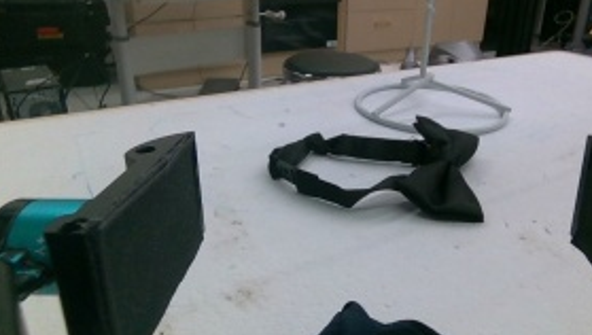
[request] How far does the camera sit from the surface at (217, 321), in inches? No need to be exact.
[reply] About 7in.
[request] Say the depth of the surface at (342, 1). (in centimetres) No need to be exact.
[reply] 286cm or so.
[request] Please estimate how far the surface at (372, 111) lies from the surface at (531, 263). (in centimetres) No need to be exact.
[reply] 22cm
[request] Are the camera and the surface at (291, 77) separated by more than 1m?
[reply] yes
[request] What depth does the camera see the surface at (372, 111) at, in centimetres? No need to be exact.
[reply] Depth: 41cm.
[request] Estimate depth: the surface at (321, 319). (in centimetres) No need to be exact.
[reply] That's 18cm.
